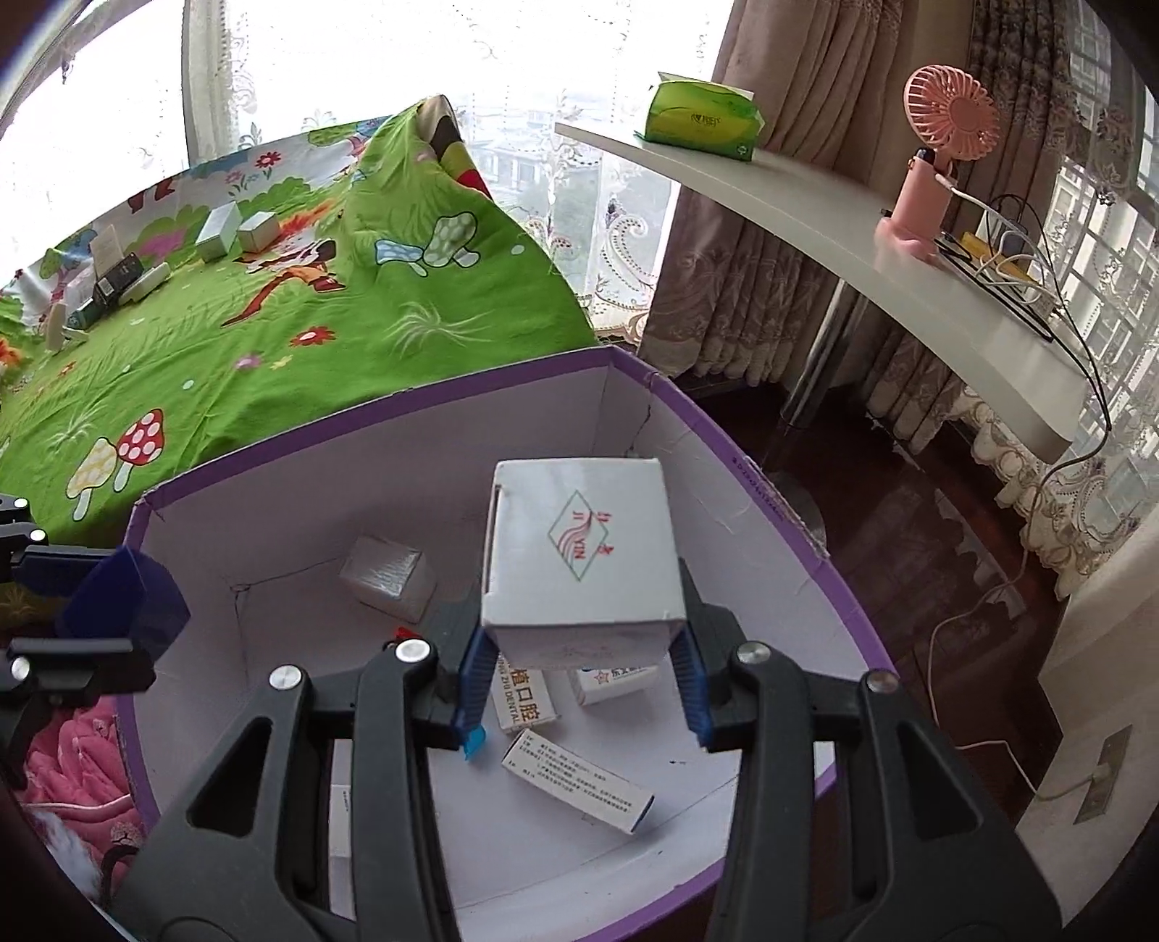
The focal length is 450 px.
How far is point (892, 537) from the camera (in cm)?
107.0
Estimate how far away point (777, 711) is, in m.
0.060
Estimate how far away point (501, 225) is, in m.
0.309
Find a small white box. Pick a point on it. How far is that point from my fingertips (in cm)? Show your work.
Where the fingertips would meet: at (589, 574), depth: about 12.9 cm
Small white box: at (581, 570), depth: about 8.8 cm
Forward = object depth - fingertip depth = 8.8 - 12.9 = -4.1 cm
Right of the fingertips: about -0.2 cm
Down from the fingertips: about -1.2 cm
Straight-line distance = sqrt(forward^2 + right^2 + down^2) = sqrt((-4.1)^2 + (-0.2)^2 + (-1.2)^2) = 4.3 cm
